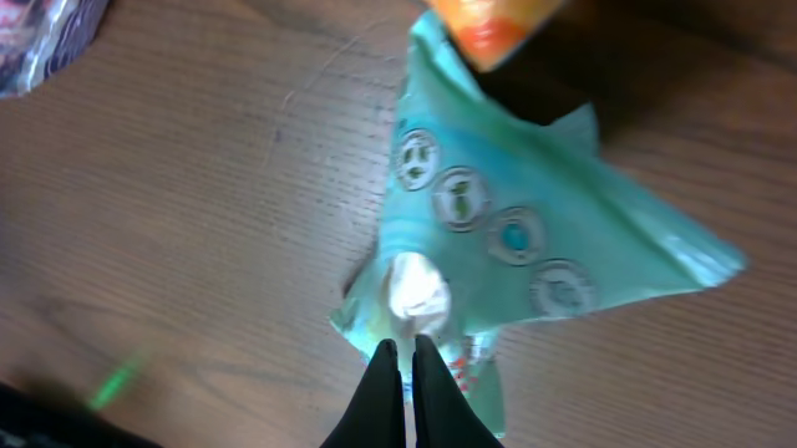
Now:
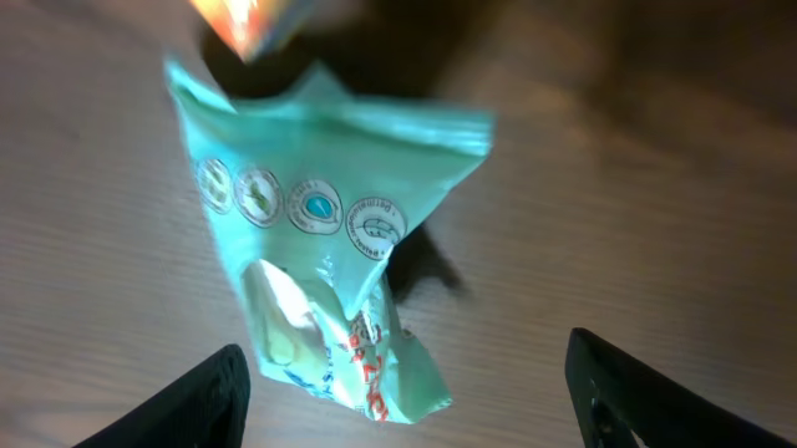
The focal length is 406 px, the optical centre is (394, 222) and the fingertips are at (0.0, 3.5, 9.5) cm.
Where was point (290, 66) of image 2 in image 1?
[520, 70]
